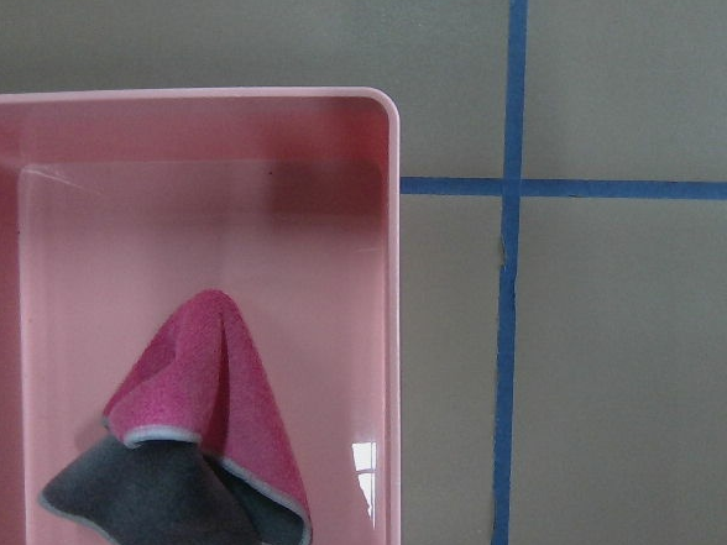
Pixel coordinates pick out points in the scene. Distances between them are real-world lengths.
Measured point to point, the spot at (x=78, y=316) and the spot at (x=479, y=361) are 24.5 cm apart.
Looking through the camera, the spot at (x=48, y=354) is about 35.6 cm away.
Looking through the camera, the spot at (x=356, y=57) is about 33.9 cm away.
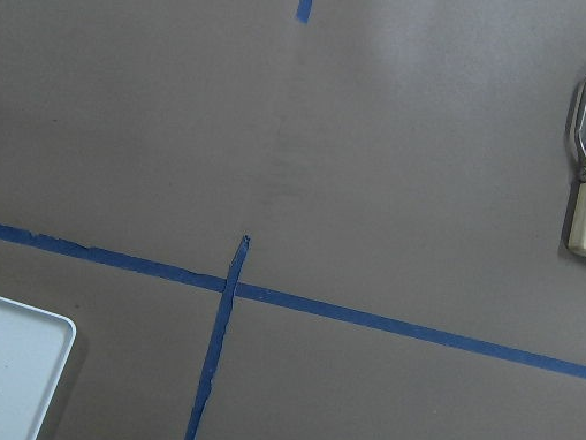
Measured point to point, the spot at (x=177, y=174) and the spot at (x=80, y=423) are 17.6 cm apart.
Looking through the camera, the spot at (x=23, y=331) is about 35.2 cm away.
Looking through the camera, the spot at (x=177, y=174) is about 37.9 cm away.
